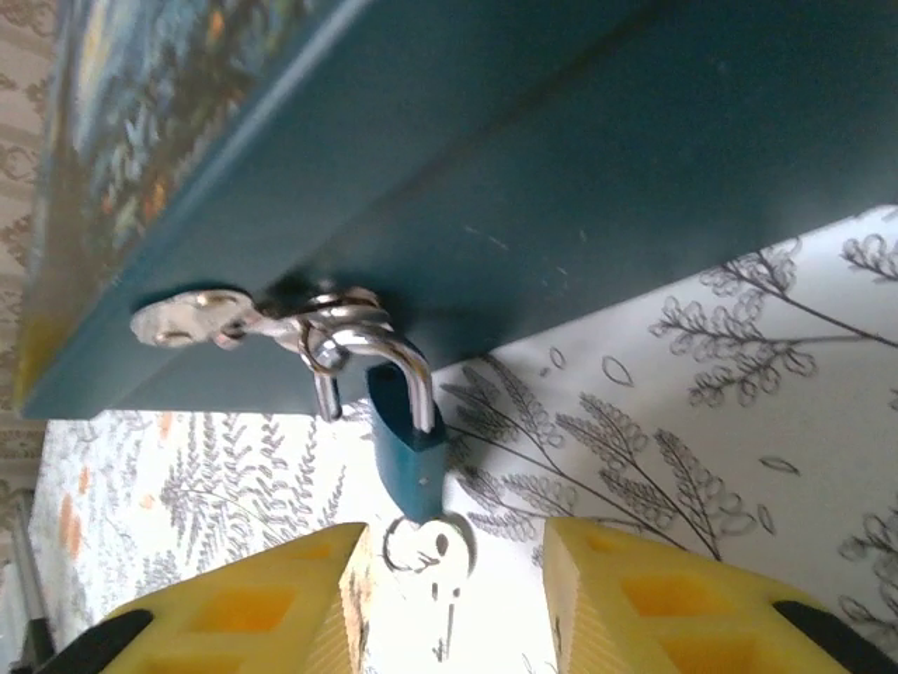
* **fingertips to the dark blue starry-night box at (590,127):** 3 inches.
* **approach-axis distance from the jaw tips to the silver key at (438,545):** 1 inch.
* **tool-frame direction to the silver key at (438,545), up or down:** Shift down.
